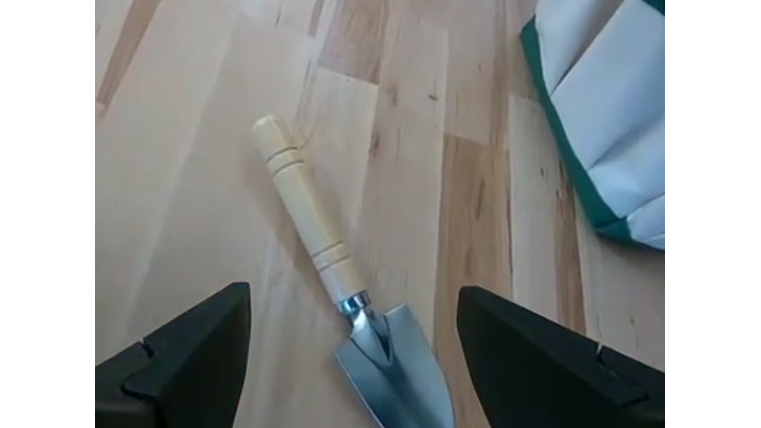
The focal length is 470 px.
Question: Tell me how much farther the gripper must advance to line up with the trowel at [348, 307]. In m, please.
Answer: about 0.09m

